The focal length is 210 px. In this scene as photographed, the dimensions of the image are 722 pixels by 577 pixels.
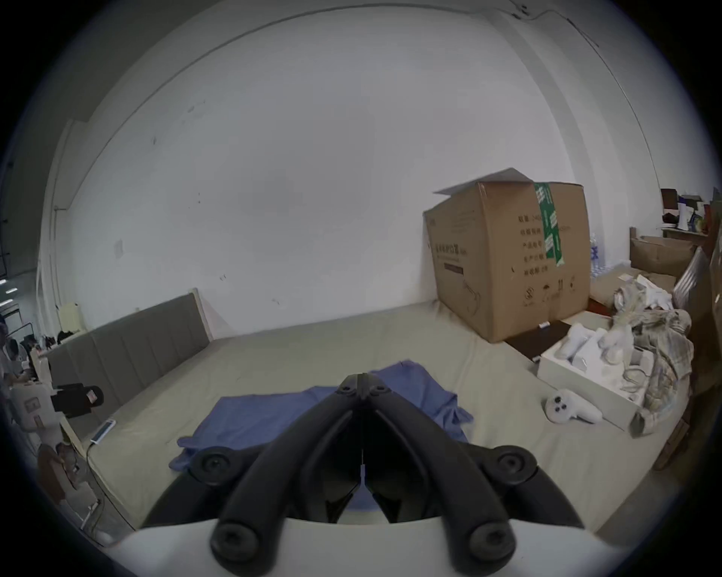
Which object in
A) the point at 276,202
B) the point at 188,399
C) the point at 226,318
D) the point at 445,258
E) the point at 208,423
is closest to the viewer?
the point at 208,423

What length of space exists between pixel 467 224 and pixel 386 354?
0.511m

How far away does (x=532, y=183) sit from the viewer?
0.471m

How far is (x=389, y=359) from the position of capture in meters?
0.642

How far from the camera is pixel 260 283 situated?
117.3cm

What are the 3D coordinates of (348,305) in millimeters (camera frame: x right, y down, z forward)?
(-68, 91, 1189)

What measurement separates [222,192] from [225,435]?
4.257ft

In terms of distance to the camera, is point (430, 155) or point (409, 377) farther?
point (430, 155)

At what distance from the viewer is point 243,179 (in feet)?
3.447

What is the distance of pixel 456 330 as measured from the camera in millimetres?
731

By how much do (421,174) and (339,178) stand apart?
446 mm

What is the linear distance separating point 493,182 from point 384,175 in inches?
26.93

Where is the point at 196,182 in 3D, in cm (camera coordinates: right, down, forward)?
(-111.6, -72.4, 104.6)

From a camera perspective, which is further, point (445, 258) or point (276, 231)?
point (276, 231)

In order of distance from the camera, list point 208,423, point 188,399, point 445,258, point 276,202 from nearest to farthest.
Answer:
point 208,423, point 188,399, point 445,258, point 276,202

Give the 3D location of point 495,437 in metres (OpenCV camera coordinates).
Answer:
(0.243, 0.270, 0.274)

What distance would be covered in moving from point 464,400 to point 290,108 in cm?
160.3

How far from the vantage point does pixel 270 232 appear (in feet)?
3.655

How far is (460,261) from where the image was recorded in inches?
29.71

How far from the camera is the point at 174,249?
1.135 meters

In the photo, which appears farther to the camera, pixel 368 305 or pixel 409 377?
pixel 368 305

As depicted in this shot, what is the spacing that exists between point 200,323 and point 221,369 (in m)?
0.610

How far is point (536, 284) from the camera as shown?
53.5 cm
